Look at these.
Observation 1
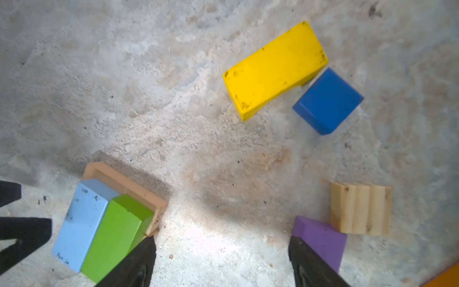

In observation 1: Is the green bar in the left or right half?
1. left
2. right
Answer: 1
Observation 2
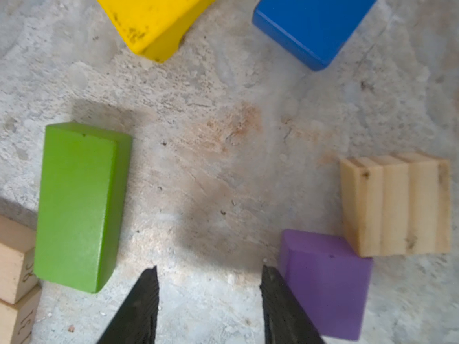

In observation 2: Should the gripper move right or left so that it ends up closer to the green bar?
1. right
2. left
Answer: 2
